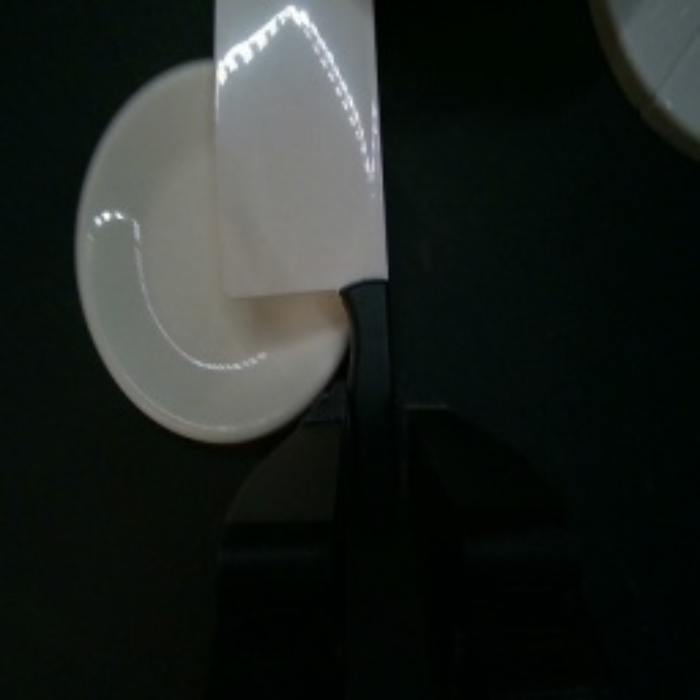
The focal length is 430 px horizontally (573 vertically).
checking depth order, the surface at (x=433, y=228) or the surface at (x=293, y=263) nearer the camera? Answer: The surface at (x=293, y=263).
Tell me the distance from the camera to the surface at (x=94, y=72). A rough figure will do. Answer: ~6 in.
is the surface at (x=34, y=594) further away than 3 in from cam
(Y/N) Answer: Y.
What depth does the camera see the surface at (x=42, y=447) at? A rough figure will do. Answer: ~6 in.
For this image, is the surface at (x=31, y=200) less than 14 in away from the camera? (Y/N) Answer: Y.
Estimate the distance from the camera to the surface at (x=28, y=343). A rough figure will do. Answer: ~6 in.
